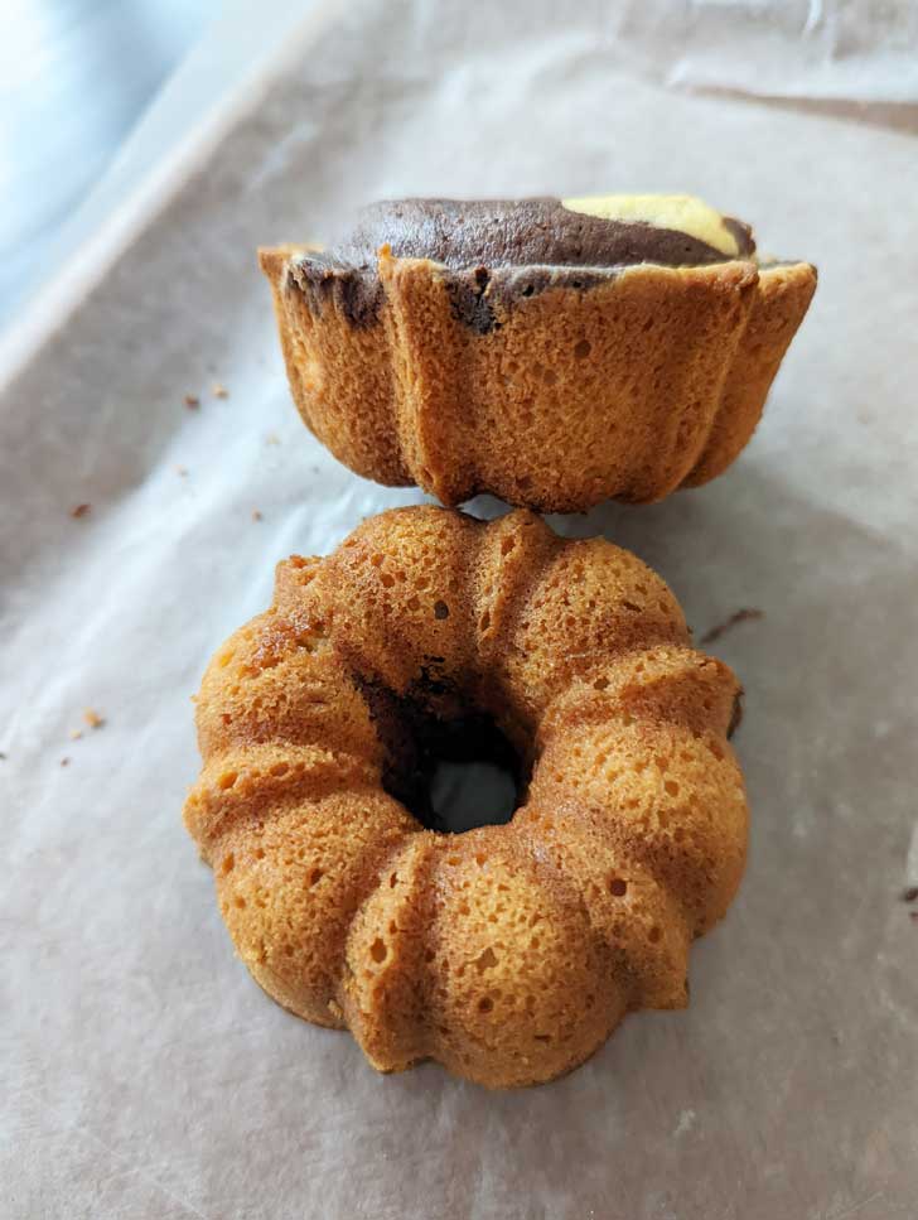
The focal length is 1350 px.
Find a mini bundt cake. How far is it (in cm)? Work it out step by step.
Pixel: (483, 891)
Edge pixels: (367, 522), (569, 1067)
Size in pixels = √((569 - 367)² + (1067 - 522)²) = 581 px
Physical size ≈ 9.8 cm
Distance from the camera = focal length × physical size / size in pixels = 1350 × 9.8 / 581 = 22.8 cm
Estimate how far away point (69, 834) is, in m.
0.28
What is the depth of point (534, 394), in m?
0.23
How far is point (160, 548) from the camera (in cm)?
30.8
